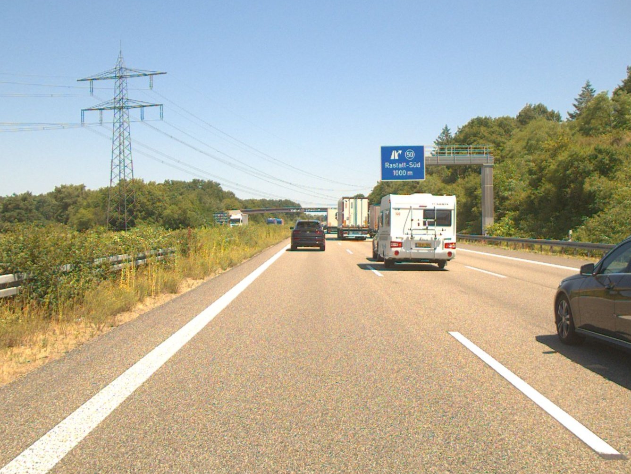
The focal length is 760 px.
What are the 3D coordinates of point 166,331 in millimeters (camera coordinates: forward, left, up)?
(10813, 2090, -1262)

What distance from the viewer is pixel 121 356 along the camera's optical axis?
8811mm

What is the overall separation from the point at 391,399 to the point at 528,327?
5300mm

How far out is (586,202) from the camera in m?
50.6

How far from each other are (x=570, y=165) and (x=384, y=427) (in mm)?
48818

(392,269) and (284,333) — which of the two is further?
(392,269)

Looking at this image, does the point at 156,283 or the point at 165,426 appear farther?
the point at 156,283

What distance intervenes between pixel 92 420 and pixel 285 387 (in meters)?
1.86

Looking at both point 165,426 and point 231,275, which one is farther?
point 231,275

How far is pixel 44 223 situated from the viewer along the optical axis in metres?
12.0

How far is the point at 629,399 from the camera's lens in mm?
6730

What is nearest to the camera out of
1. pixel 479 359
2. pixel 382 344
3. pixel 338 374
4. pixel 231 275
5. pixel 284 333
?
pixel 338 374

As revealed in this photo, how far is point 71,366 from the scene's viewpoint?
26.9ft

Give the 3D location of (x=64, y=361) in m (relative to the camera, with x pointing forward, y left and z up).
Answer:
(8.41, 2.74, -1.29)

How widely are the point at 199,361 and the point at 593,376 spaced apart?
13.6 feet

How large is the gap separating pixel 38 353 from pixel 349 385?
387 centimetres

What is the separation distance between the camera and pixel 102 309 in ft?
40.2

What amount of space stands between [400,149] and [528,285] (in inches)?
1939

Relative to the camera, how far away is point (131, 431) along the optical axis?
5701mm

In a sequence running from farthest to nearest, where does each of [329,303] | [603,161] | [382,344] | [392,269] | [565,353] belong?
[603,161]
[392,269]
[329,303]
[382,344]
[565,353]

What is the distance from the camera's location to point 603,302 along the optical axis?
890cm

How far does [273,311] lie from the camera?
1334 cm

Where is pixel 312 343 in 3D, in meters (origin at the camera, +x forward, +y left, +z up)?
(9.53, 0.04, -1.27)
